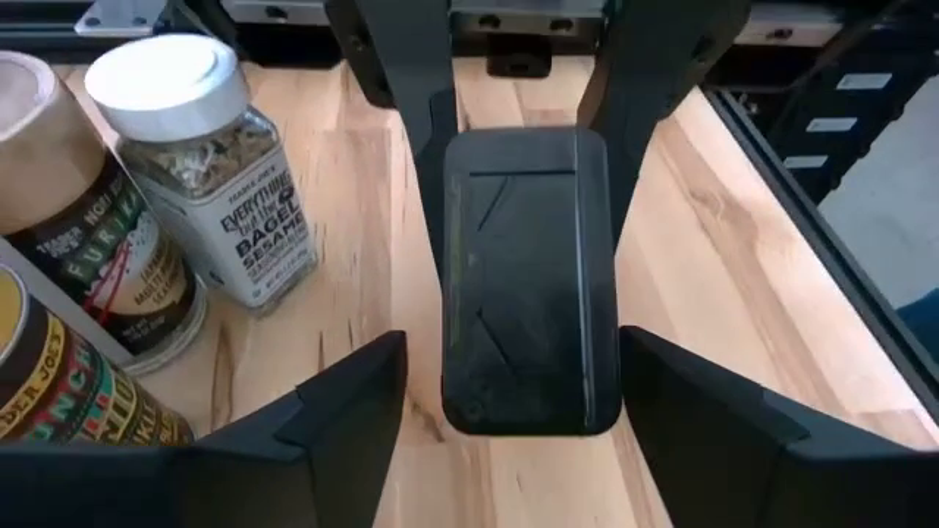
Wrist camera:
TCP delta to the tan-lidded jar at 79,225	13.0 centimeters to the left, 1.9 centimeters up, 4.3 centimeters forward.
end effector lateral offset to the white-lidded jar at 200,148	9.9 centimeters to the left.
fingertips to the white-lidded jar at 200,148 along approach axis	6.0 centimeters.
